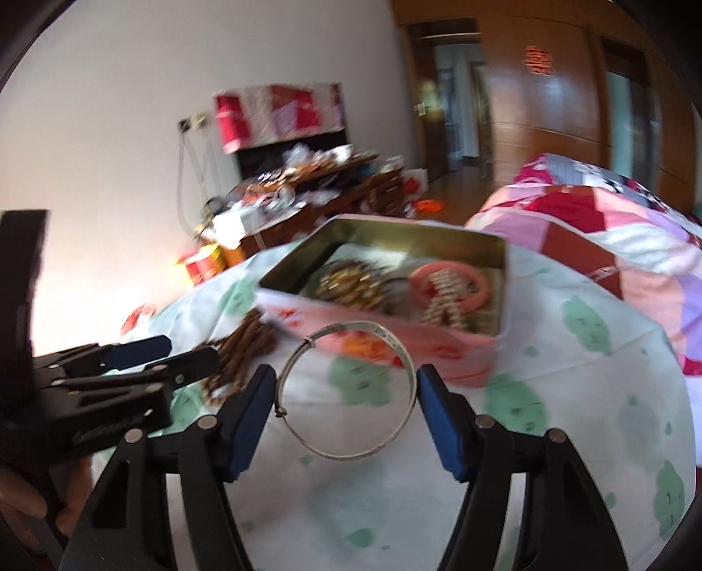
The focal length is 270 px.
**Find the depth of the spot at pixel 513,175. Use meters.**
Depth: 2.150m.

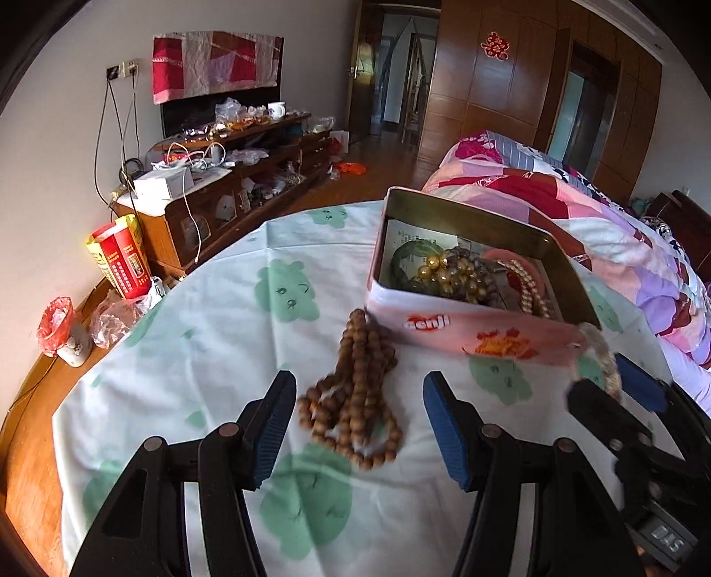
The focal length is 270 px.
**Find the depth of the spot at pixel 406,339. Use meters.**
Depth: 0.182m.

